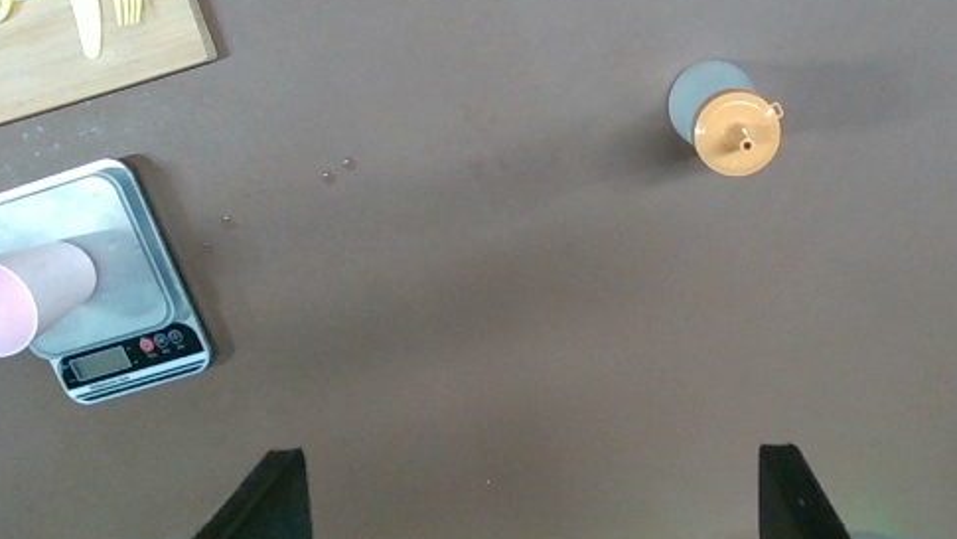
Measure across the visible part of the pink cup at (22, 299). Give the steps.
Actual size ≈ 7.1 cm
Opposite edges: (12, 251), (31, 340)
Size in pixels = √((31 − 12)² + (340 − 251)²) = 91 px
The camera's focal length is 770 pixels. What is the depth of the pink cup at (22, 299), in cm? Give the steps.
Depth = focal length × actual size ÷ size in pixels = 770 × 7.1 ÷ 91 = 60.1 cm
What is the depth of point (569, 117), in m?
0.634
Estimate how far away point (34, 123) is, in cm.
66.0
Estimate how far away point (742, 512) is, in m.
0.704
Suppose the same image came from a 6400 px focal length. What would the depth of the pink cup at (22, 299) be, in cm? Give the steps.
Depth = focal length × actual size ÷ size in pixels = 6400 × 7.1 ÷ 91 = 499.3 cm
